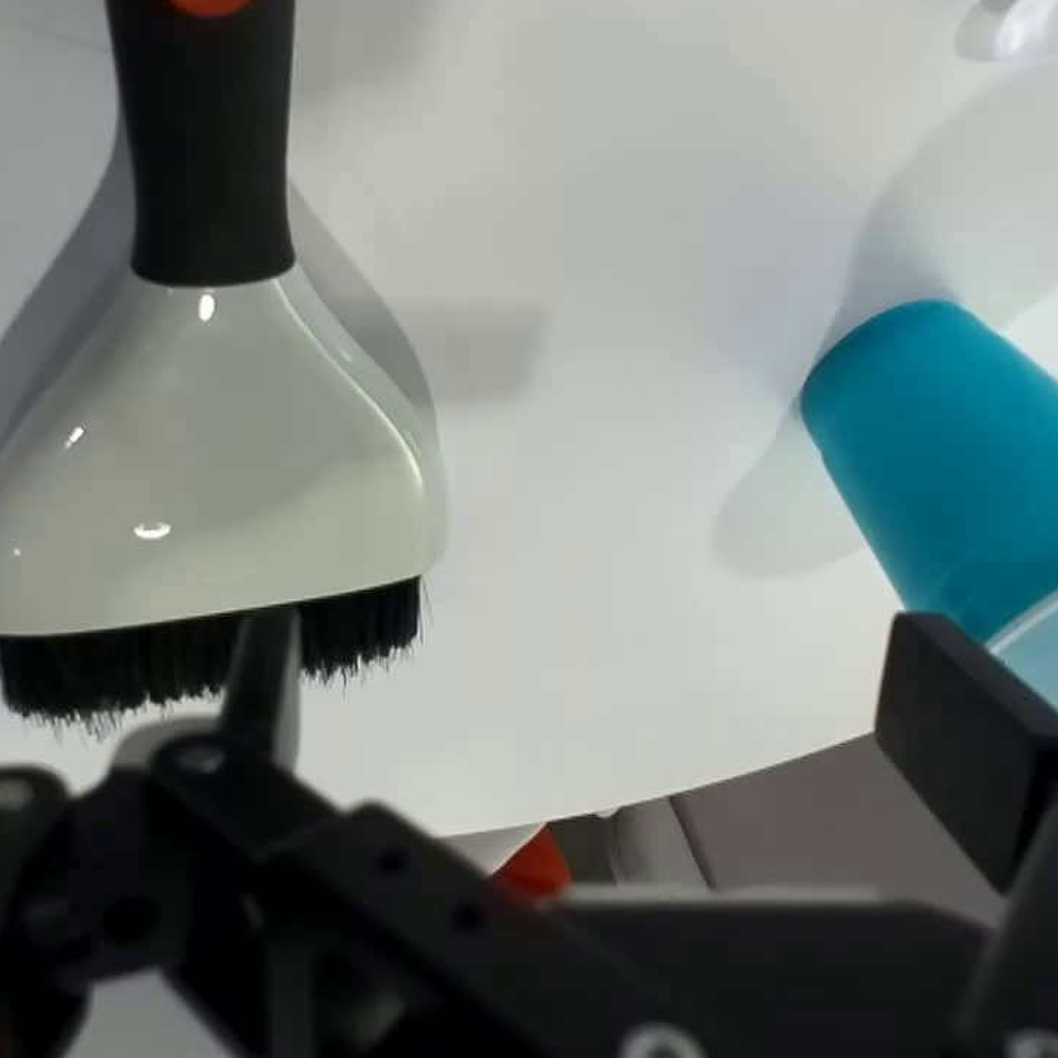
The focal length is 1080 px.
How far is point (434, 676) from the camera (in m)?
0.447
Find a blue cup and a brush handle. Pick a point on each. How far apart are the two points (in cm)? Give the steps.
Blue cup: at (1041, 536), depth: about 28.1 cm
Brush handle: at (201, 45), depth: about 20.9 cm
Difference in the image plane: about 22.6 cm
Depth difference = 28.1 - 20.9 = 7.2 cm
Straight-line distance = sqrt(difference in the image plane^2 + depth difference^2) = sqrt(22.6^2 + 7.2^2) = 23.7 cm
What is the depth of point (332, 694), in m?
0.437
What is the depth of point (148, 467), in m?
0.294
